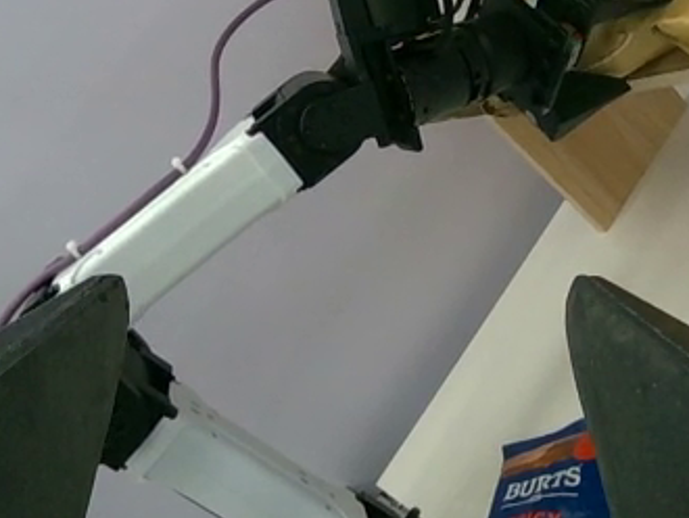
Prompt: Checking: how far is point [5, 270] from my camera right now, in inches? Tell me briefly.
Response: 34.6 inches, roughly.

Prompt: Checking: how far is point [362, 193] from my camera right now, in inches? Tell me briefly.
Response: 39.5 inches, roughly.

Prompt: Checking: how far is point [449, 514] from my camera right now, in inches? Tell me briefly.
Response: 33.3 inches, roughly.

Prompt: Checking: how far is point [94, 207] from my camera right now, in inches? Tell me briefly.
Response: 35.7 inches, roughly.

Prompt: Checking: how far is point [631, 140] from my camera right now, in inches? Tell me briefly.
Response: 37.3 inches, roughly.

Prompt: Checking: how far is point [40, 155] from my camera right now, in inches? Tell me briefly.
Response: 34.6 inches, roughly.

